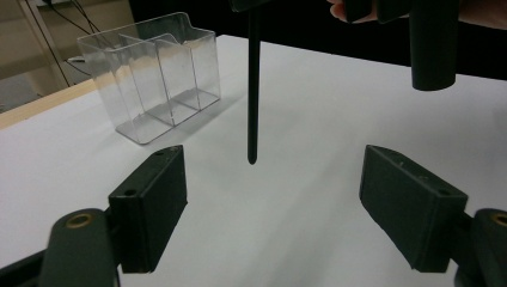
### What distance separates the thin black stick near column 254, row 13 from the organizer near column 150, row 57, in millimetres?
That's roughly 153 millimetres.

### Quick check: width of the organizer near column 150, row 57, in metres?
0.136 metres or so.

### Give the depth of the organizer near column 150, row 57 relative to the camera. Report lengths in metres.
The depth is 0.237 metres.

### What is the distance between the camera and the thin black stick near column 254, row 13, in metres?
0.119 metres.

